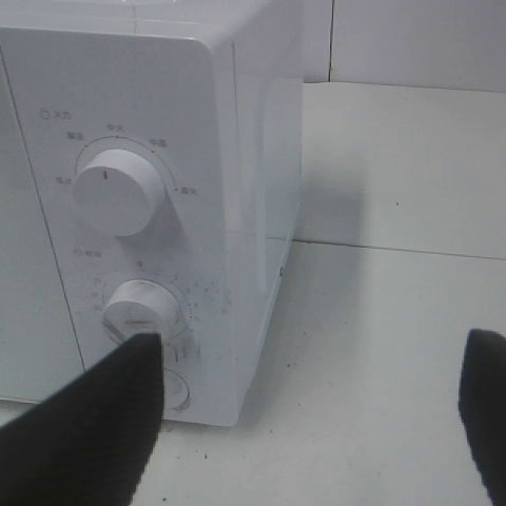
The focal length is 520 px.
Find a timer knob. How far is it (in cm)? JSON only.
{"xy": [119, 189], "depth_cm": 23.9}
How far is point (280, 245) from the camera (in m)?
0.451
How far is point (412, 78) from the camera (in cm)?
103.0
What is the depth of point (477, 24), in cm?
96.7
